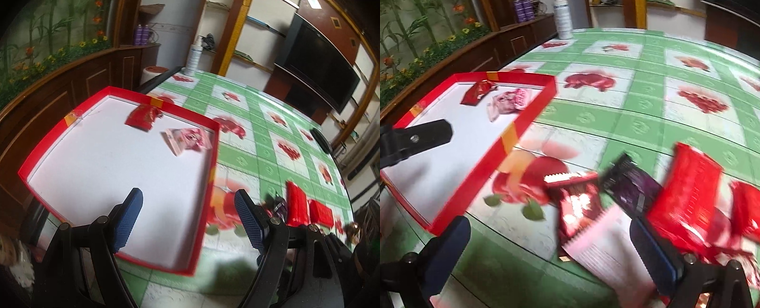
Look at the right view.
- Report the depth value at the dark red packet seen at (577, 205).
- Around 6 inches.
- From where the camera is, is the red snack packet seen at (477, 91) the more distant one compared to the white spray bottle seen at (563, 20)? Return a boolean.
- False
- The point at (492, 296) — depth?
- Around 4 inches.
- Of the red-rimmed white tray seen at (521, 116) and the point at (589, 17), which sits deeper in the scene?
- The point at (589, 17).
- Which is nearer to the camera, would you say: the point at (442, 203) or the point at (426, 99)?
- The point at (442, 203).
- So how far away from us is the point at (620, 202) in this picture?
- Around 6 inches.
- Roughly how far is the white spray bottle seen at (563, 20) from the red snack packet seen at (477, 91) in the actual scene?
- Around 15 inches.
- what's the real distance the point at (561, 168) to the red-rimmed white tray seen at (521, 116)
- Around 3 inches.
